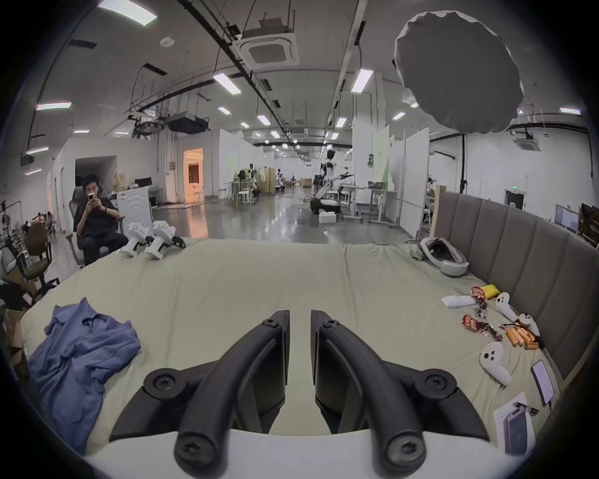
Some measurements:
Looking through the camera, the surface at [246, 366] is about 0.06 metres away.
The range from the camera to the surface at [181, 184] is 6.09 metres.
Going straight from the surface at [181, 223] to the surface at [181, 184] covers 3.78 metres.
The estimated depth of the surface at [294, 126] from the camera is 6.72 metres.
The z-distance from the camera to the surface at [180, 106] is 4.47 metres.
